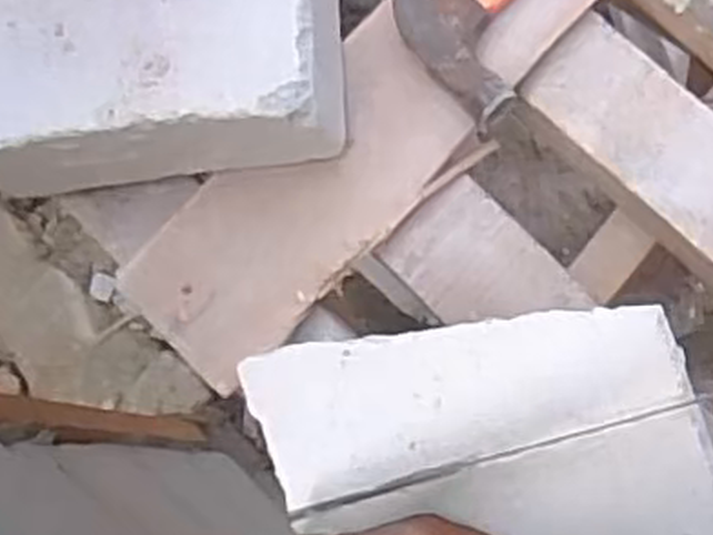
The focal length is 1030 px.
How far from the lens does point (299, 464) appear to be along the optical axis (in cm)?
49.7

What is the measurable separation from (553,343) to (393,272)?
0.126 metres

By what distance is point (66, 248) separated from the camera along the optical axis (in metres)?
1.980

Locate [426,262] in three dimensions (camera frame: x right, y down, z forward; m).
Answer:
(0.040, -0.003, 0.574)

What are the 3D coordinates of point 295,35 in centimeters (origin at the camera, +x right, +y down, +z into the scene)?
(-2.9, -11.5, 51.4)

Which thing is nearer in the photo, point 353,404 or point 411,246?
point 353,404

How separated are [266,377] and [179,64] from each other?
0.525ft

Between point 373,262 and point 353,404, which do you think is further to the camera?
point 373,262

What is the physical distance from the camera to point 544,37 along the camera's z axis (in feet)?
1.853

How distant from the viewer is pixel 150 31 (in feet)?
1.746

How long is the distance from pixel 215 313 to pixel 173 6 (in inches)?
6.48

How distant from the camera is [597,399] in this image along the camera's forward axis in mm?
469

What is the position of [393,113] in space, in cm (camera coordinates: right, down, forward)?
(2.2, -8.6, 57.5)

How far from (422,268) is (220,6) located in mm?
175

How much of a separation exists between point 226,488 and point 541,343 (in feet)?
3.373

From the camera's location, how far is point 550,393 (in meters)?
0.473

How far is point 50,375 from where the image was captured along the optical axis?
1934 millimetres

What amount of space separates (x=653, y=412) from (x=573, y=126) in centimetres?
18.1

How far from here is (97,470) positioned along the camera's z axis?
48.31 inches

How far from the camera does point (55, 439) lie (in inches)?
46.25
